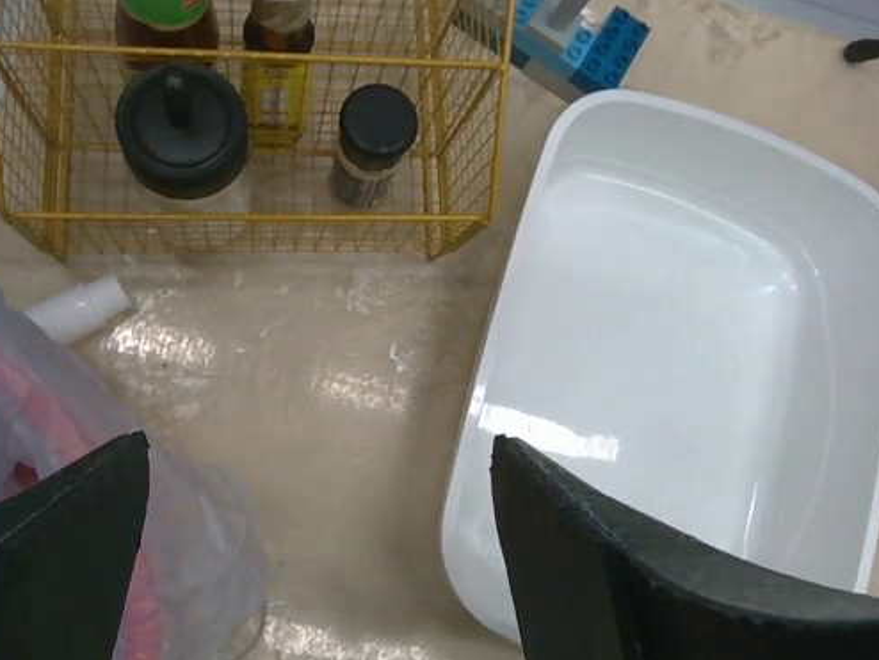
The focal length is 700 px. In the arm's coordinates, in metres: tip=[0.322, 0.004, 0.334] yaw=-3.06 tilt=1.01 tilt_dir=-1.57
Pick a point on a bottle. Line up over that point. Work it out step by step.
Bottle: pixel (164, 9)
Where the gripper would land: (274, 443)
Error right in the picture ≈ -0.059 m
Error up in the picture ≈ 0.190 m
Picture right, in the arm's axes = (cos(yaw), sin(yaw)) = (cos(-3.06), sin(-3.06)) = (-0.997, -0.082)
Picture up, in the arm's axes = (-sin(yaw), cos(yaw)) = (0.082, -0.997)
Move = error right · picture right + error up · picture up = -0.059 · (-0.997, -0.082) + 0.190 · (0.082, -0.997) = (0.074, -0.185) m
Goal = tip + move = (0.322, 0.004) + (0.074, -0.185) = (0.396, -0.181) m
Distance to move = √(0.074² + (-0.185)²) = 0.199 m
Lined up before moving (within 0.02 m)? 0.199 ≥ 0.02, so no
